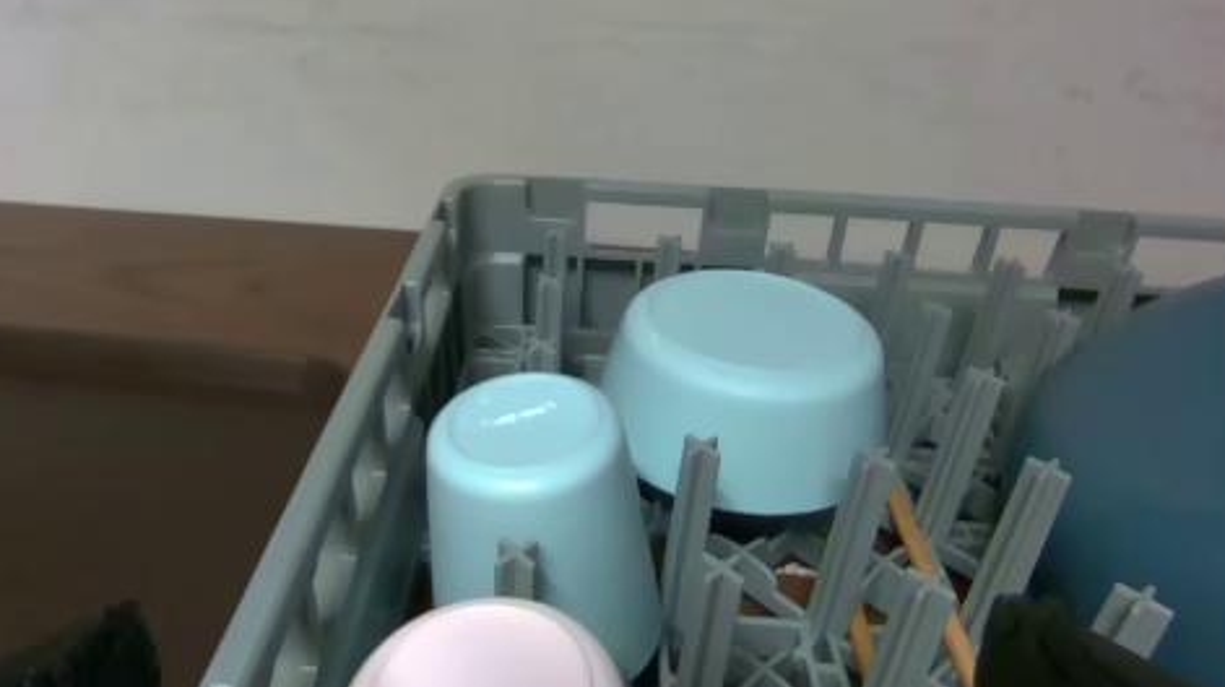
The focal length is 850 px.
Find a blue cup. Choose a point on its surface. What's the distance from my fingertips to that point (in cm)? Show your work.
Where the fingertips would meet: at (547, 670), depth ≈ 9.5 cm
Blue cup: at (531, 459), depth ≈ 22.6 cm
Ahead = object depth − fingertip depth = 22.6 − 9.5 = 13.1 cm
Right of the fingertips ≈ -0.4 cm
Down from the fingertips ≈ -0.8 cm
Distance = √(ahead² + right² + down²) = √(13.1² + (-0.4)² + (-0.8)²) = 13.1 cm
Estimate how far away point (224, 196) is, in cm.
62.7
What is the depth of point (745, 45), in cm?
54.2
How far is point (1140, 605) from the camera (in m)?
0.206
